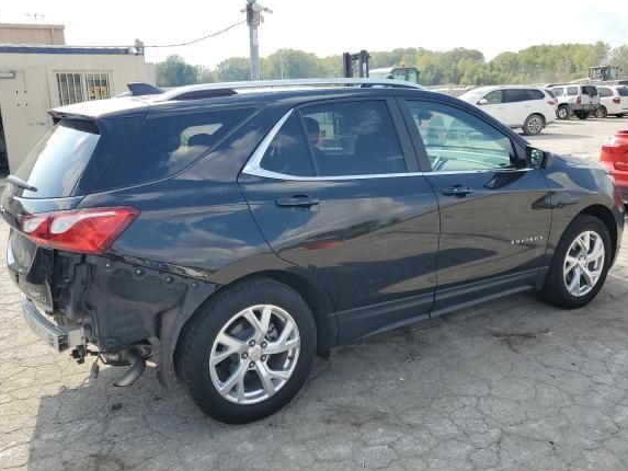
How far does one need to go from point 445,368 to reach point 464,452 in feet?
3.02

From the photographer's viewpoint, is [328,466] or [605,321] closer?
[328,466]

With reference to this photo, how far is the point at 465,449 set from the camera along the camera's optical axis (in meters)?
2.96

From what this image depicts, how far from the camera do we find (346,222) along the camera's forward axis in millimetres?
3327

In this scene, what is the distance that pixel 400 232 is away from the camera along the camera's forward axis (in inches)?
140

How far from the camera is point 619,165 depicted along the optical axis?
7.36 metres

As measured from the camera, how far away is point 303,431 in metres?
3.16

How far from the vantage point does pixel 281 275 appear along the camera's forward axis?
3214 millimetres

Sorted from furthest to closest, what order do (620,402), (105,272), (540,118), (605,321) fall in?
(540,118) > (605,321) > (620,402) > (105,272)

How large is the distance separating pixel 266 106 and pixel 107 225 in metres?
1.12

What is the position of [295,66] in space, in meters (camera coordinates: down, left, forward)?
(-17.75, 1.97, 61.11)

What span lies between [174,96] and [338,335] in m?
1.66

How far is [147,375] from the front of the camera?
12.6ft

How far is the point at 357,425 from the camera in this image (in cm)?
320

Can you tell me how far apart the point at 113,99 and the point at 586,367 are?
3.44 metres

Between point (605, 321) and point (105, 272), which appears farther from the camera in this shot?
point (605, 321)

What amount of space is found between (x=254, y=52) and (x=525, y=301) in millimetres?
10151

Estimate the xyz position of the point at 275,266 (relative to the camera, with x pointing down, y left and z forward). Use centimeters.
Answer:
(17, 20, 309)

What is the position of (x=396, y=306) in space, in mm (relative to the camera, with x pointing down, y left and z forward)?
(444, -515, 3663)

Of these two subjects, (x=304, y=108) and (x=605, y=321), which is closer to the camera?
(x=304, y=108)

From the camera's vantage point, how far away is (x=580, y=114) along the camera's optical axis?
2971 centimetres

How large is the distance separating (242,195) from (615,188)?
11.2ft

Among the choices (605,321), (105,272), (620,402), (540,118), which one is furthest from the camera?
(540,118)
